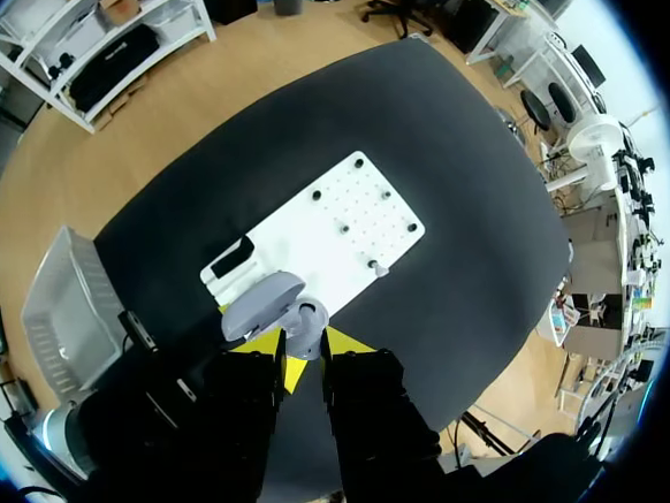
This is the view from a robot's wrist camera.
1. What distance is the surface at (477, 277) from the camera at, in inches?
14.2 in
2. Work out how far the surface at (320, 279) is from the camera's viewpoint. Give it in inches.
12.8 in
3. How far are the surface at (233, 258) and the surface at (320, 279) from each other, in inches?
4.6 in
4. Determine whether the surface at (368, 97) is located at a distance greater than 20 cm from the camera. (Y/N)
Y
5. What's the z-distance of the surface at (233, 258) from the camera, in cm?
28.9 cm
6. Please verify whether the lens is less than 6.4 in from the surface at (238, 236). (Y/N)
N
